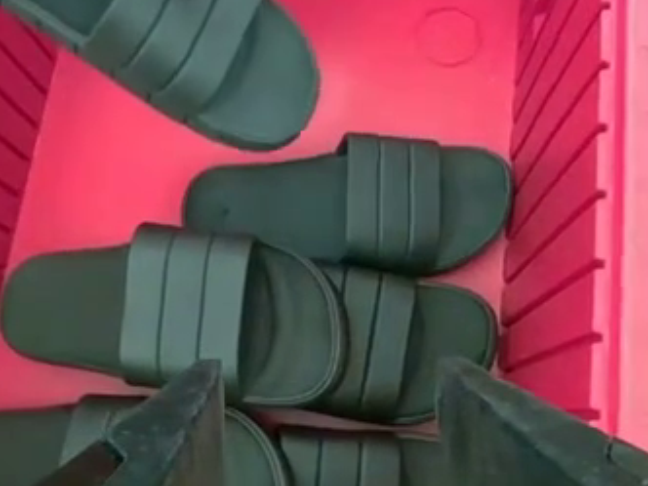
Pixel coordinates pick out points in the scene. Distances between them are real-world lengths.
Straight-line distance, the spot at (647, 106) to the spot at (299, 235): 23.6cm.
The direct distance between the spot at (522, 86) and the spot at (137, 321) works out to 32.5cm.
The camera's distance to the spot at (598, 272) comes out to 28.5cm.
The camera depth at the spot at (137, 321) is 37.4cm.
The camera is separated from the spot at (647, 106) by 29.3cm.
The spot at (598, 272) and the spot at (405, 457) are 18.1cm apart.
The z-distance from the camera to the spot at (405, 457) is 39.9cm.
